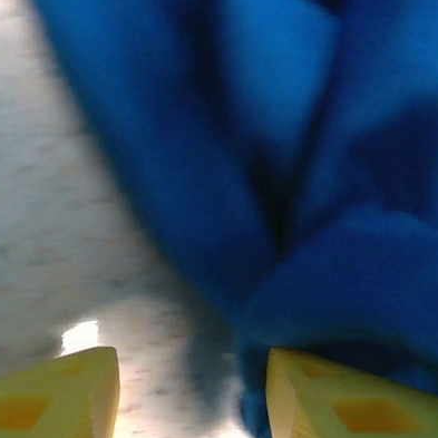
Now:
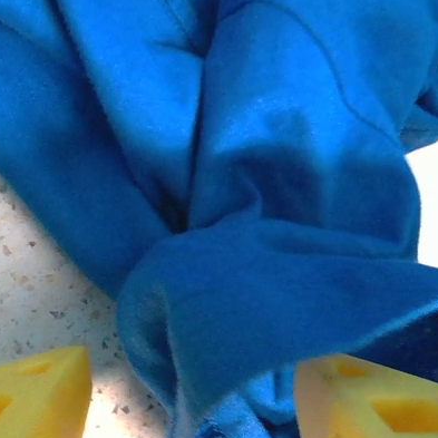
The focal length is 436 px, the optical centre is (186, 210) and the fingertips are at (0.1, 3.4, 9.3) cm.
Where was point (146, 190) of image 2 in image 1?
[246, 160]
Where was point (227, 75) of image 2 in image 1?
[369, 42]
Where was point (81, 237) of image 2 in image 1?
[162, 201]
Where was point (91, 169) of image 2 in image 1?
[186, 125]
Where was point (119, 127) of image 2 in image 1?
[236, 85]
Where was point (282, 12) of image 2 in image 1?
out of view
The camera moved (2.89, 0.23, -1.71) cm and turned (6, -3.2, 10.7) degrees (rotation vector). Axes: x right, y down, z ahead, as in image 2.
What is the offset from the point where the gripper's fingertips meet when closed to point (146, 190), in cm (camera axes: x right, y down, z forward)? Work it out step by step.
In image 1: (246, 160)
Lens distortion: small
With the camera's turn undone = (246, 160) rotated by (-6, 3.2, -10.7) degrees = (264, 193)
Parallax in x = 264 - 146 = 118 px
Pixels from centre = 264 - 186 = 78 px
Depth = (focal length * move right - pixels from centre * move ahead) / parallax = (436 * 2.89 - 78 * (-1.71)) / 118 = (1260.04 - (-133.38)) / 118 = 1393.42 / 118 = 11.8 cm
Right of the camera = (x - centre x) * depth / focal length = (146 - 186) * 11.8 / 436 = -1.1 cm
Down from the camera = (y - centre y) * depth / focal length = (190 - 210) * 11.8 / 436 = -0.5 cm
Offset = (right, down, depth) - fingertips = (-1.1, -0.5, 11.8) - (0.1, 3.4, 9.3) = (-1.2, -3.9, 2.5) cm
Between the fingers? no
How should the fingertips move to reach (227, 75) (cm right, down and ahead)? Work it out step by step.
In image 1: (369, 42)
Lens distortion: small
With the camera's turn undone = (369, 42) rotated by (-6, 3.2, -10.7) degrees = (361, 57)
Parallax in x = 361 - 227 = 134 px
Pixels from centre = 361 - 186 = 175 px
Depth = (focal length * move right - pixels from centre * move ahead) / parallax = (436 * 2.89 - 175 * (-1.71)) / 134 = (1260.04 - (-299.25)) / 134 = 1559.29 / 134 = 11.6 cm
Right of the camera = (x - centre x) * depth / focal length = (227 - 186) * 11.6 / 436 = 1.1 cm
Down from the camera = (y - centre y) * depth / focal length = (75 - 210) * 11.6 / 436 = -3.6 cm
Offset = (right, down, depth) - fingertips = (1.1, -3.6, 11.6) - (0.1, 3.4, 9.3) = (1.0, -7.0, 2.3) cm
Between the fingers? no
